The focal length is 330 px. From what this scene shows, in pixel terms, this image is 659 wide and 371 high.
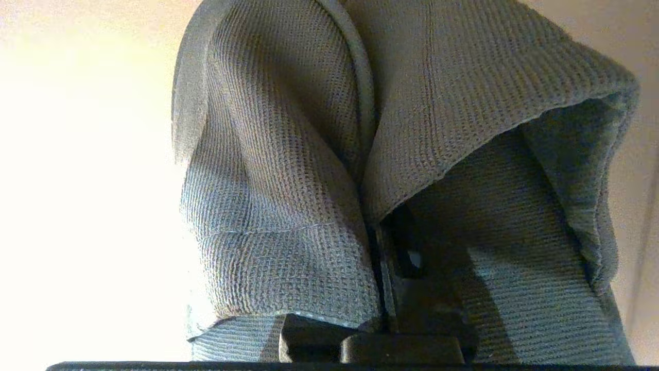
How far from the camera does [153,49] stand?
233mm

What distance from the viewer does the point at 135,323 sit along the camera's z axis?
28.7 centimetres

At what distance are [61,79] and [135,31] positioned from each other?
0.065 m

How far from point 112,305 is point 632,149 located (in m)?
0.407

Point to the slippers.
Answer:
(278, 170)

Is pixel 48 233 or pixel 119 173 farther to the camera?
pixel 48 233

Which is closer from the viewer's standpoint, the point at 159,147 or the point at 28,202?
the point at 159,147

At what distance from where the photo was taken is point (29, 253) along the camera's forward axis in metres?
0.302

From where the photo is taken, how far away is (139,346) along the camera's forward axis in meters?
0.284

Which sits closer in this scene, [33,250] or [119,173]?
[119,173]

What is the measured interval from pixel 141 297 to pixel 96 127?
0.151m

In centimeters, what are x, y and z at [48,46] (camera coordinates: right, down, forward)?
(-20.9, -10.4, 24.4)

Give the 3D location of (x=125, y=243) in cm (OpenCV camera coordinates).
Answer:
(-18.6, 5.1, 29.8)

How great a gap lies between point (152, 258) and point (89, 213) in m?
0.077

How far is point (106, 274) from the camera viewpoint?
0.968 feet

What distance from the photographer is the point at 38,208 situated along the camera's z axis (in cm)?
30.8

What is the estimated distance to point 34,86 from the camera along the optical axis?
0.789 feet

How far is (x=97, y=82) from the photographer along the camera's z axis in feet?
0.773
